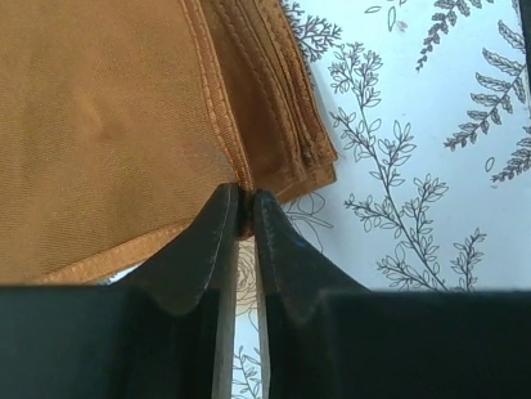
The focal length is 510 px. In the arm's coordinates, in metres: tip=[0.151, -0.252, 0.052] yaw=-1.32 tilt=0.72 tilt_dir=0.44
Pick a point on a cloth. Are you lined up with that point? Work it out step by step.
Cloth: pixel (76, 59)
Where the gripper would land if it went straight down: (256, 182)
Error right in the image ≈ -0.067 m
Error up in the image ≈ 0.040 m
Image right, in the arm's axes = (cos(yaw), sin(yaw)) = (cos(-1.32), sin(-1.32)) = (0.248, -0.969)
Image up, in the arm's axes = (-sin(yaw), cos(yaw)) = (0.969, 0.248)
Move = error right × image right + error up × image up = -0.067 × (0.248, -0.969) + 0.040 × (0.969, 0.248) = (0.022, 0.075) m
New position = tip + move = (0.151, -0.252) + (0.022, 0.075) = (0.173, -0.177) m
Length of the move = √(0.022² + 0.075²) = 0.078 m
Lined up (within 0.02 m)? 0.078 ≥ 0.02, so no
